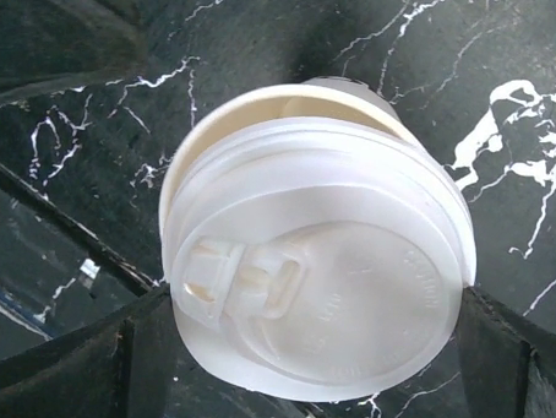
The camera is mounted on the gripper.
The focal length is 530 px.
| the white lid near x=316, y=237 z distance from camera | 13 centimeters |
